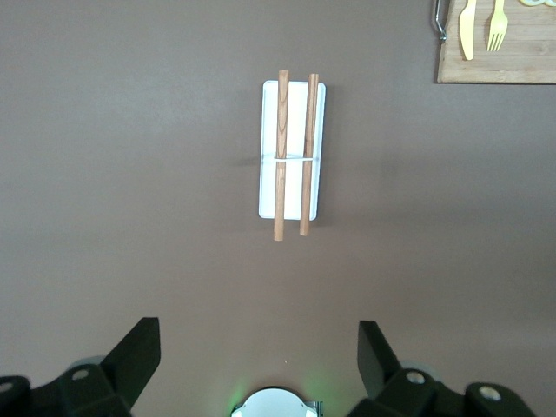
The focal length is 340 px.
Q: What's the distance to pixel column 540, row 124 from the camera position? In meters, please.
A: 0.582 meters
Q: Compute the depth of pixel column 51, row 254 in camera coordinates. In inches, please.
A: 25.7 inches
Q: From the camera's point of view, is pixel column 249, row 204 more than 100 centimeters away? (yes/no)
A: no
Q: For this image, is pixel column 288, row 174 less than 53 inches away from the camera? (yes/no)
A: yes
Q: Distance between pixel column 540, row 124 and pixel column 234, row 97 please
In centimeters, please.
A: 53.6 centimeters
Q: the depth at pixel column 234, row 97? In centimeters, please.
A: 57.8 centimeters
